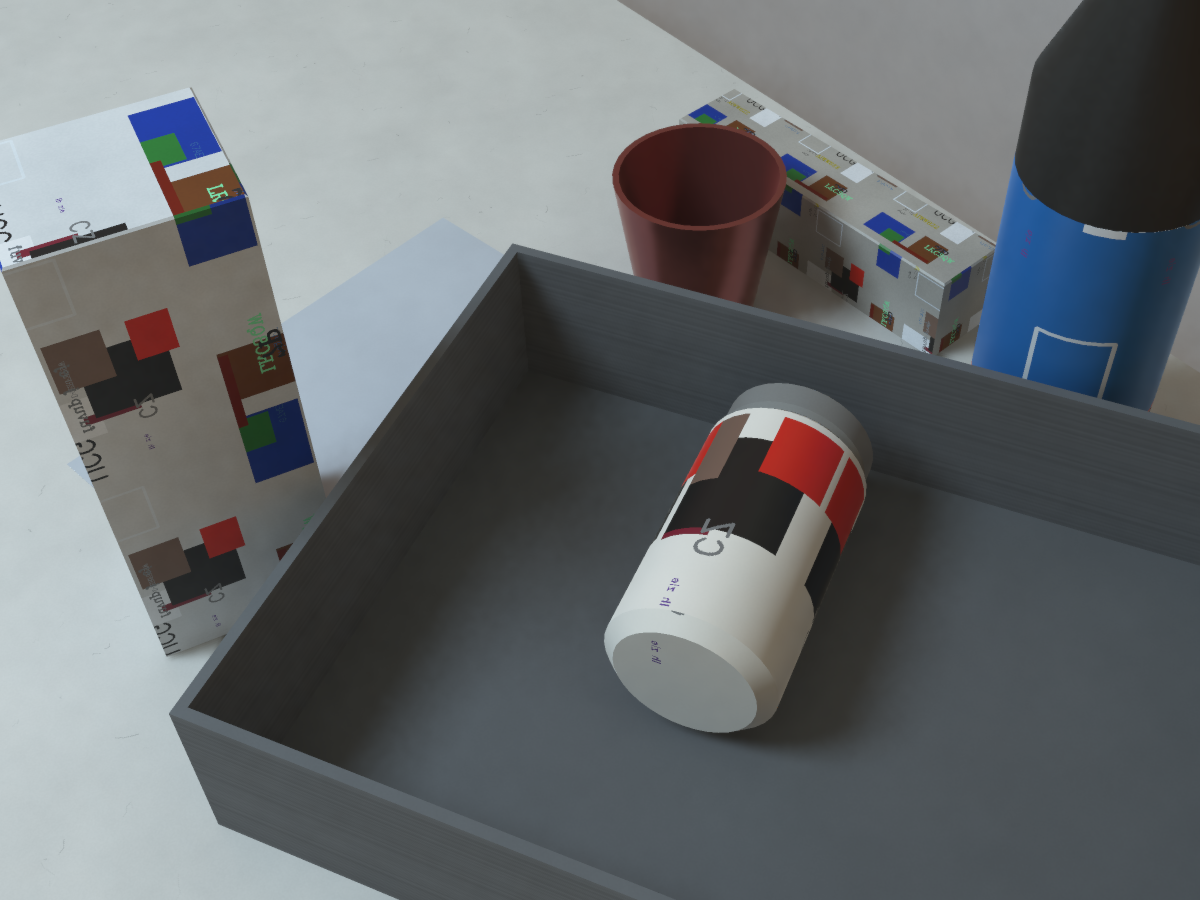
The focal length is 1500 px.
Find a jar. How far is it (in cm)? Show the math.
Pixel: (742, 560)
Opposite edges: (667, 717), (827, 396)
Size in pixels = √((827 - 667)² + (717 - 396)²) = 359 px
Actual size ≈ 14.2 cm
Depth = focal length · actual size / size in pixels = 1500 · 14.2 / 359 = 59.3 cm
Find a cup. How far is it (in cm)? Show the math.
Pixel: (700, 194)
Opposite edges: (613, 183), (774, 225)
Size in pixels = √((774 - 613)² + (225 - 183)²) = 166 px
Actual size ≈ 7.6 cm
Depth = focal length · actual size / size in pixels = 1500 · 7.6 / 166 = 68.7 cm
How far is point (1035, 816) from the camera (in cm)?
54.2
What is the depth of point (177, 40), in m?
0.91
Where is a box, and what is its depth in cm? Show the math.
Pixel: (866, 234)
Opposite edges: (800, 270), (862, 165)
Size in pixels = √((862 - 800)² + (270 - 165)²) = 122 px
Actual size ≈ 5.9 cm
Depth = focal length · actual size / size in pixels = 1500 · 5.9 / 122 = 72.5 cm
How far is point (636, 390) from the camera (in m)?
0.68
